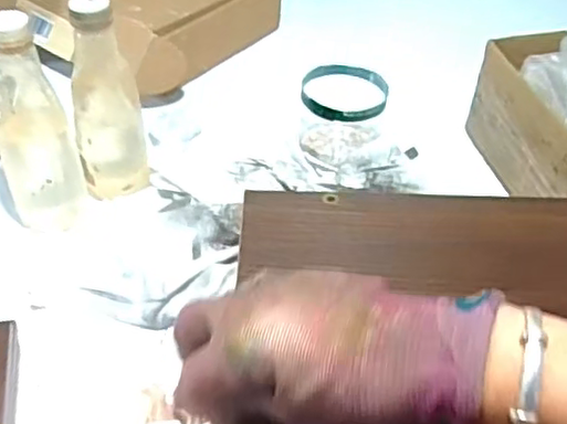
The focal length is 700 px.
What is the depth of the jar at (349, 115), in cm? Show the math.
Edges: (300, 88), (388, 96)
Physical size ≈ 10.7 cm
Apparent size = √((388 − 300)² + (96 − 88)²) = 88 px
Distance = focal length × physical size ÷ apparent size = 700 × 10.7 ÷ 88 = 85.1 cm
